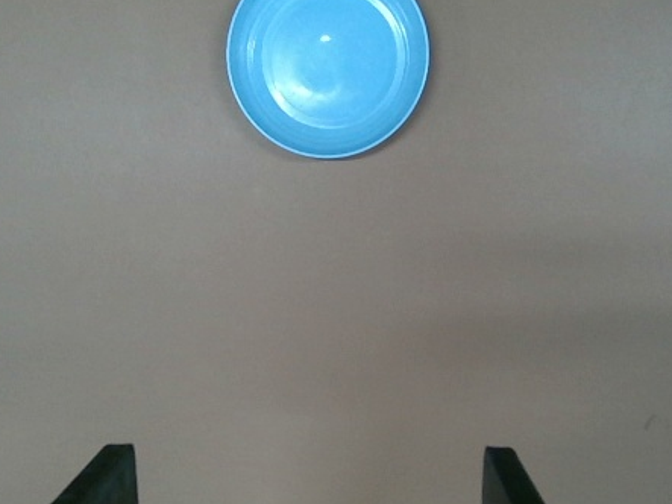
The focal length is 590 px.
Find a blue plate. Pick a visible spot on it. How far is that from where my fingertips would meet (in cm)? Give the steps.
Where the fingertips would meet: at (309, 479), depth: about 16.4 cm
Blue plate: at (328, 52), depth: about 59.1 cm
Forward = object depth - fingertip depth = 59.1 - 16.4 = 42.7 cm
Right of the fingertips: about -0.8 cm
Down from the fingertips: about -26.8 cm
Total distance = sqrt(forward^2 + right^2 + down^2) = sqrt(42.7^2 + (-0.8)^2 + (-26.8)^2) = 50.4 cm
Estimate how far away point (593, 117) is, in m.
0.60
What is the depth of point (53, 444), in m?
0.67
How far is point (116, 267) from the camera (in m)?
0.63
